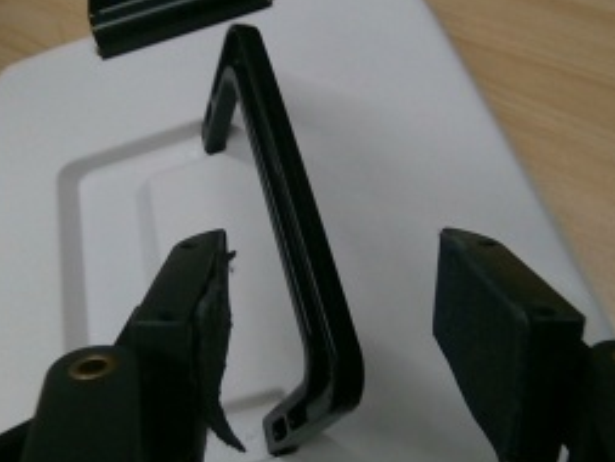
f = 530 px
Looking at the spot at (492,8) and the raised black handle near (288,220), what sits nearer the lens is the raised black handle near (288,220).
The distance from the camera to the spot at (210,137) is 0.171 m.
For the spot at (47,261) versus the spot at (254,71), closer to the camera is the spot at (254,71).
